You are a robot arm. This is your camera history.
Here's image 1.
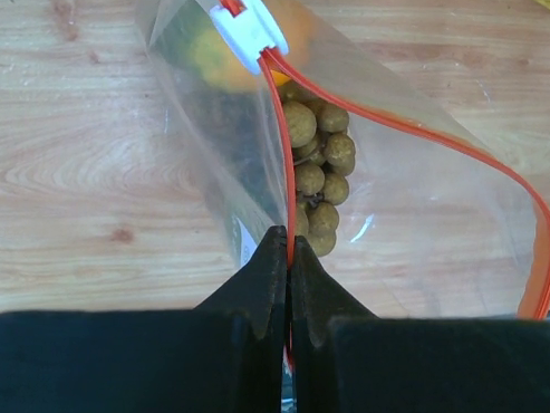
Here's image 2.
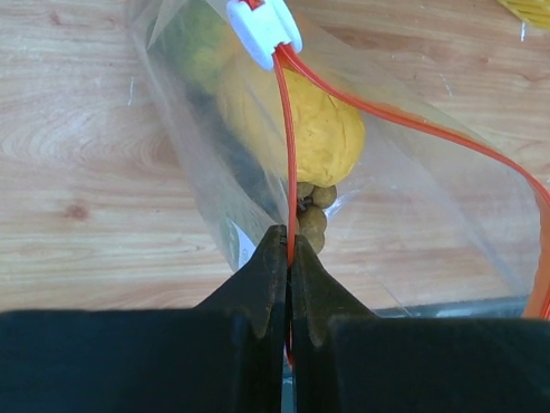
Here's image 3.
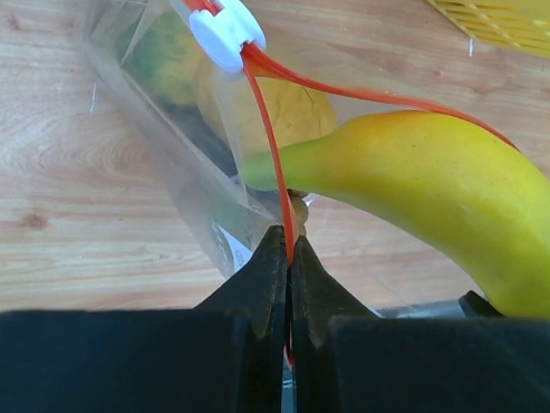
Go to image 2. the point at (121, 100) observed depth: 32 cm
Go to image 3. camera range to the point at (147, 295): 39 cm
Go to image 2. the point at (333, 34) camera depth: 34 cm
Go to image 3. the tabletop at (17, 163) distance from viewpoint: 32 cm
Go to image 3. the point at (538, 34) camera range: 30 cm
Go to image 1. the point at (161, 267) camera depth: 38 cm
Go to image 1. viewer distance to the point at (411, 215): 40 cm
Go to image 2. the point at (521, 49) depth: 39 cm
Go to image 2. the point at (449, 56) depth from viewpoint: 37 cm
